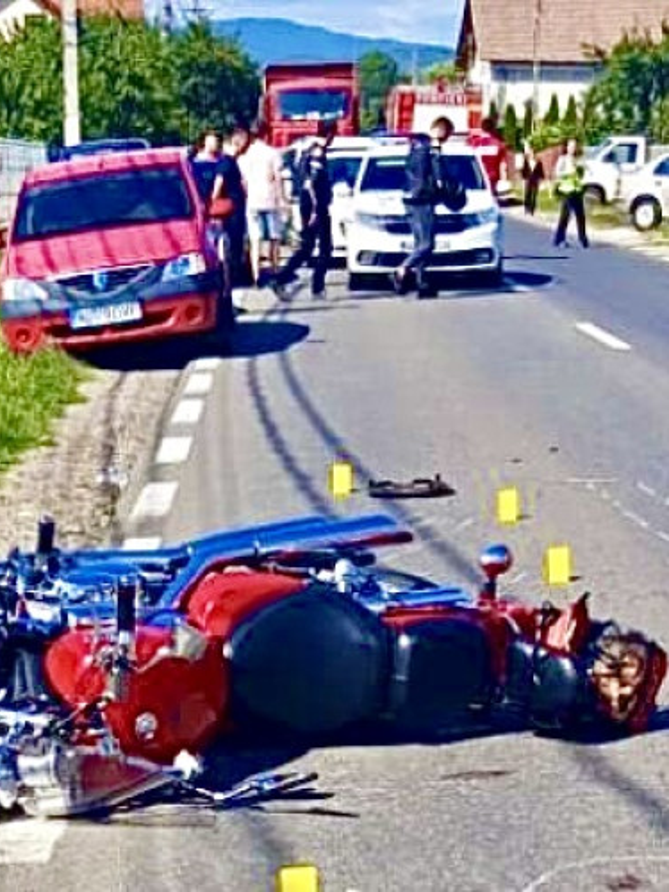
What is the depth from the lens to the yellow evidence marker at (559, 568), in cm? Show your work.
Opposite edges: (558, 545), (558, 586)
Actual size across the line of sight ≈ 15.4 cm
Apparent size = 586 − 545 = 41 px
Focal length ≈ 2390 px
Depth = focal length × actual size ÷ apparent size = 2390 × 15.4 ÷ 41 = 897.7 cm
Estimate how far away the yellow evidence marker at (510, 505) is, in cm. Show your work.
Opposite edges: (508, 486), (509, 525)
Actual size across the line of sight ≈ 17.6 cm
Apparent size = √((509 − 508)² + (525 − 486)²) = 39 px
Depth = focal length × actual size ÷ apparent size = 2390 × 17.6 ÷ 39 = 1078.6 cm
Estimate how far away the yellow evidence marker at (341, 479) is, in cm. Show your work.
Opposite edges: (341, 460), (341, 498)
Actual size across the line of sight ≈ 18.7 cm
Apparent size = 498 − 460 = 38 px
Depth = focal length × actual size ÷ apparent size = 2390 × 18.7 ÷ 38 = 1176.1 cm
